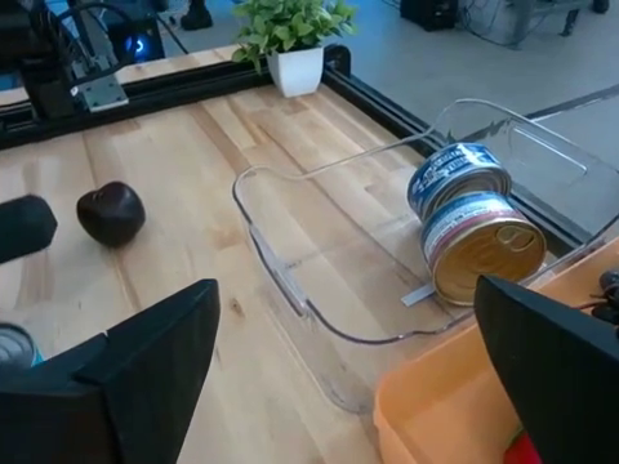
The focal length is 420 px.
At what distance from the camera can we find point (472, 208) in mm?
301

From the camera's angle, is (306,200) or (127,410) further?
(306,200)

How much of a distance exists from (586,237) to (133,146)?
50.4 cm

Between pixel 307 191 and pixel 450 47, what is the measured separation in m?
3.066

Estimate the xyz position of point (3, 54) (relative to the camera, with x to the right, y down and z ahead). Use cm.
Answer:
(-33.6, -19.4, 46.0)

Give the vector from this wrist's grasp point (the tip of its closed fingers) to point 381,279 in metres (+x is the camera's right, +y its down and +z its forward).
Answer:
(0.050, 0.023, 0.255)

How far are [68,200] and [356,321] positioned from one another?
0.335m

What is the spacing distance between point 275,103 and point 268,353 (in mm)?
399

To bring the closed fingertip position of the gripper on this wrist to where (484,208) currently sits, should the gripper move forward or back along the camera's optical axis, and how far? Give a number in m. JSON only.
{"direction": "forward", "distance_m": 0.189}

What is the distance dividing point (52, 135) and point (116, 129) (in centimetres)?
7.9

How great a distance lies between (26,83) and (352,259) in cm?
44.9

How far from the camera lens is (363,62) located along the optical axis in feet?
9.339

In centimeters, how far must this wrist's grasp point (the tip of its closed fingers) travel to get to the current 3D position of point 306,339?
22.3

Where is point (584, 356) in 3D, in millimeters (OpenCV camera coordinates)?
(47, 21, 69)

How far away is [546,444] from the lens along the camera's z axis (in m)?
0.081

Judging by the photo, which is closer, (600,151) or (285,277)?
(285,277)

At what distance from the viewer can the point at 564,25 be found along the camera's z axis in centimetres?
314.7

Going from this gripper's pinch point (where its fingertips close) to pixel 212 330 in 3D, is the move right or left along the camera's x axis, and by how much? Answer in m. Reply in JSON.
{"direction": "left", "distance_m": 0.036}

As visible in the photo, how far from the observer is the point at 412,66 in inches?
110.08

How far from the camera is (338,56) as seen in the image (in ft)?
2.179

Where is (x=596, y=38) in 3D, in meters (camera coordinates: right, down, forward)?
(2.171, -1.467, 3.081)

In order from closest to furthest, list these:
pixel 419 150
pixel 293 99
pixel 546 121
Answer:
pixel 419 150 < pixel 293 99 < pixel 546 121

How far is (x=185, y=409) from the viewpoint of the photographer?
0.086 metres

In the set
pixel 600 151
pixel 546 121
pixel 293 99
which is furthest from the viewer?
pixel 546 121

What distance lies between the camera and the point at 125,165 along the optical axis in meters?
0.496

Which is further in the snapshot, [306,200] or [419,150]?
[419,150]

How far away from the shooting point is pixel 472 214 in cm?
29.7
